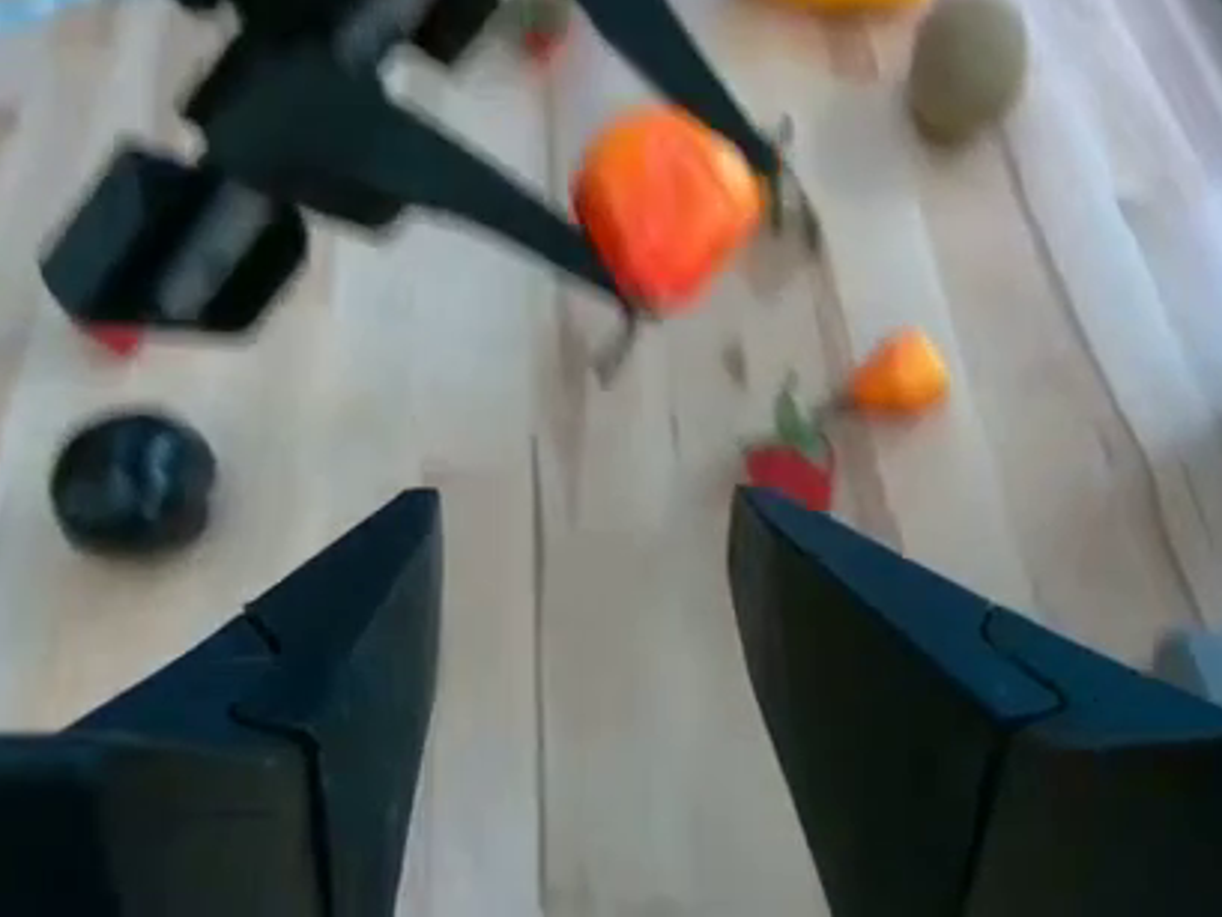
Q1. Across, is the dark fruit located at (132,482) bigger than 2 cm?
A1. yes

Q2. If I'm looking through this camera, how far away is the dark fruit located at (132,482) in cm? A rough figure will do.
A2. ~34 cm

